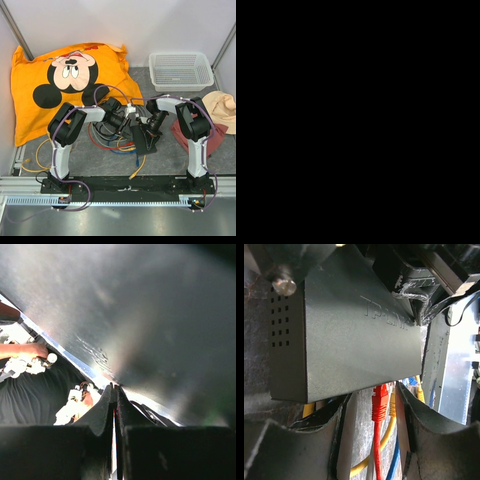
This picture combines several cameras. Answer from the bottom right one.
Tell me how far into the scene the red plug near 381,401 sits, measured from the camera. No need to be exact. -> approx. 15 cm
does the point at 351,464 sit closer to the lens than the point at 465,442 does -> no
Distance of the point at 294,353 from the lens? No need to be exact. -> approx. 8 cm
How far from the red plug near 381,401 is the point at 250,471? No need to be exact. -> approx. 13 cm
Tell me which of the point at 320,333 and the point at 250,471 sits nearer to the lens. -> the point at 250,471
